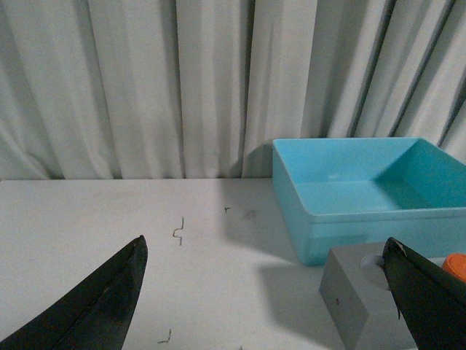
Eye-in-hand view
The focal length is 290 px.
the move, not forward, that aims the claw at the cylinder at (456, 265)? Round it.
Right 24 centimetres, down 18 centimetres.

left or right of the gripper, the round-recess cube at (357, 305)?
Right.

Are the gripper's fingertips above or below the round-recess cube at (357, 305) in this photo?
Above.

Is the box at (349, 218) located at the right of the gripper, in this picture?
Yes.

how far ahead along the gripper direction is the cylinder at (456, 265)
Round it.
15 centimetres.

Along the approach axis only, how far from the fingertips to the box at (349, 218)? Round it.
21 centimetres.

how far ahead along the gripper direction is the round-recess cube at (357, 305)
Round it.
11 centimetres.

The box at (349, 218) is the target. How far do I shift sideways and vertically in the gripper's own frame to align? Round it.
Right 14 centimetres, down 15 centimetres.

